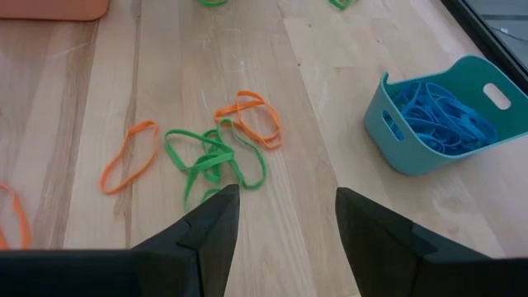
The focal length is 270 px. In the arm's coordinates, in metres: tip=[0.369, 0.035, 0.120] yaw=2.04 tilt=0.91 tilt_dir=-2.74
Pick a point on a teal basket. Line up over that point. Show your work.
Teal basket: pixel (450, 116)
Where the gripper would land: (264, 253)
Error right in the picture ~ 0.193 m
Error up in the picture ~ 0.134 m
Picture right, in the arm's axes = (cos(yaw), sin(yaw)) = (cos(2.04), sin(2.04)) = (-0.452, 0.892)
Picture up, in the arm's axes = (-sin(yaw), cos(yaw)) = (-0.892, -0.452)
Move = error right * picture right + error up * picture up = 0.193 * (-0.452, 0.892) + 0.134 * (-0.892, -0.452) = (-0.207, 0.112) m
Goal = tip + move = (0.369, 0.035) + (-0.207, 0.112) = (0.162, 0.147) m
Distance to move = sqrt((-0.207)**2 + 0.112**2) = 0.235 m
Lined up before moving (within 0.02 m)? 0.235 >= 0.02, so no
